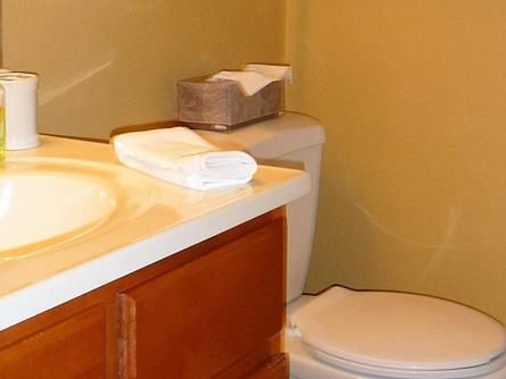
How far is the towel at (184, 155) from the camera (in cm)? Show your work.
Edge pixels: (118, 134), (248, 184)
Real span ≈ 19.7 cm
Span in the image = √((248 − 118)² + (184 − 134)²) = 139 px
Focal length ≈ 940 px
Distance from the camera = focal length × real span ÷ span in the image = 940 × 19.7 ÷ 139 = 133.2 cm
